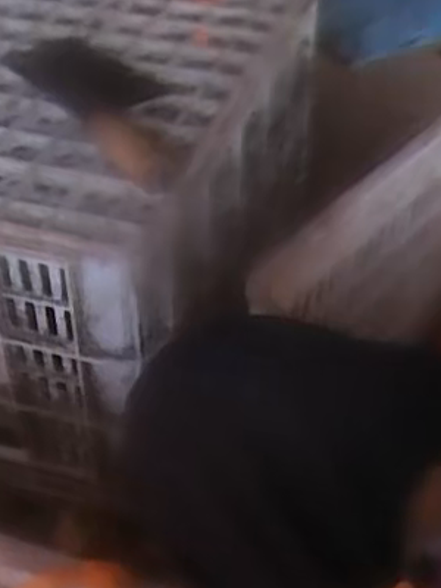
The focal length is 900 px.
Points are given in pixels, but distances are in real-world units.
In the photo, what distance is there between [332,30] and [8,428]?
2.971 ft

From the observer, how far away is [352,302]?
70.9 centimetres

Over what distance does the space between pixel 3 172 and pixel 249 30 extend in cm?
28.9

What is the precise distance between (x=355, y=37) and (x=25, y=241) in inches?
38.98

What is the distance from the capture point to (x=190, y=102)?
74.8 cm

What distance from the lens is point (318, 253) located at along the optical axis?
26.00 inches

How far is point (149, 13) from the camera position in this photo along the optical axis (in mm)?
898

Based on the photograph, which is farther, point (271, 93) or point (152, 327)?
point (271, 93)

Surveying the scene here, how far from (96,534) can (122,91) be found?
0.375 metres

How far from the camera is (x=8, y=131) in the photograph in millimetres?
724

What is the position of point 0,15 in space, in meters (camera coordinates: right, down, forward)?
(-0.206, -0.256, 0.877)

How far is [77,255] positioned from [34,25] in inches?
12.52

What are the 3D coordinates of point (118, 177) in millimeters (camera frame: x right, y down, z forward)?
(-74, -82, 664)

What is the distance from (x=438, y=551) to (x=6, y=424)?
570 millimetres

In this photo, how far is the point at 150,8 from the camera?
2.987 feet

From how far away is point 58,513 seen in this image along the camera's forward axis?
2.603 feet

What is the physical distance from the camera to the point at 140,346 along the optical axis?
26.15 inches

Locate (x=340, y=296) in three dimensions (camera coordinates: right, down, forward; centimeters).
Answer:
(9.0, 0.3, 69.4)

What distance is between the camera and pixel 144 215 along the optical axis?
653 mm
